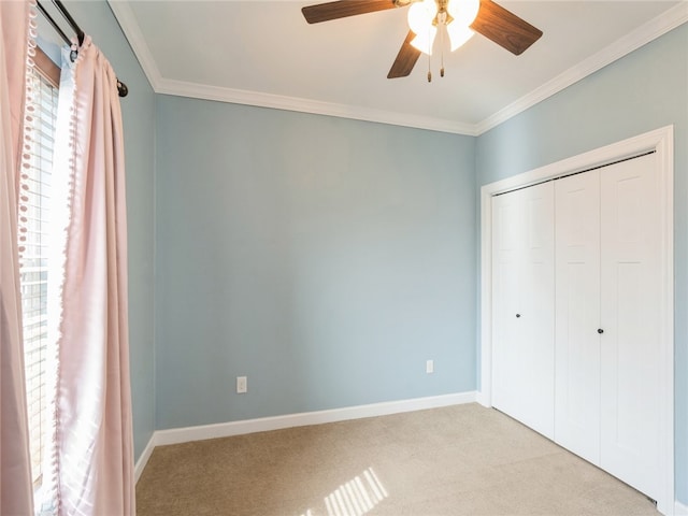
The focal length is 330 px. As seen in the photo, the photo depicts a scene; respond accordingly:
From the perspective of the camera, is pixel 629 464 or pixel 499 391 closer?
pixel 629 464

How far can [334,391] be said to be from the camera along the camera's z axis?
8.98 ft

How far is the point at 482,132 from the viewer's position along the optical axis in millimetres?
3094

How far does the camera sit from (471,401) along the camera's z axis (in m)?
3.10

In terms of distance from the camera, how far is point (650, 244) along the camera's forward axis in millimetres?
1826

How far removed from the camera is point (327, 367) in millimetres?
2717

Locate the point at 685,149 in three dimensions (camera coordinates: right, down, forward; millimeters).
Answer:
(1706, -540, 1670)

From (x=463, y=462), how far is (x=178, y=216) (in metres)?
2.56

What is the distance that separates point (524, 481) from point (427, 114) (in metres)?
2.75

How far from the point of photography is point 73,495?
1.10 meters

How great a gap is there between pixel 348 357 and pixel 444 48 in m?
2.31

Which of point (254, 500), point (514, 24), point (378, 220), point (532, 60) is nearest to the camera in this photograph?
point (514, 24)

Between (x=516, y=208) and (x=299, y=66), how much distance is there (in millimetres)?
1993

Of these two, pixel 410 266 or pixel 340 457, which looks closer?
pixel 340 457

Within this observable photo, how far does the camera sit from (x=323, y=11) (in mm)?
1307

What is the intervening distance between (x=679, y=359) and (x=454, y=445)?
1.40m

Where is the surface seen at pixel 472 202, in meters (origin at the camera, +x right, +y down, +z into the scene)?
(1.21, -0.52, 3.15)

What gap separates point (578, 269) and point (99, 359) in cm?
267

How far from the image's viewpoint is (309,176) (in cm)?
269

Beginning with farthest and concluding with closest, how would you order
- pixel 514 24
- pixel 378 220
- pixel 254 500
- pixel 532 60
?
pixel 378 220
pixel 532 60
pixel 254 500
pixel 514 24

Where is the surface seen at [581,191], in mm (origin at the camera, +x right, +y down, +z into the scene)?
(1587, -443, 2236)

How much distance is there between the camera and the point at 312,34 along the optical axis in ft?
6.23
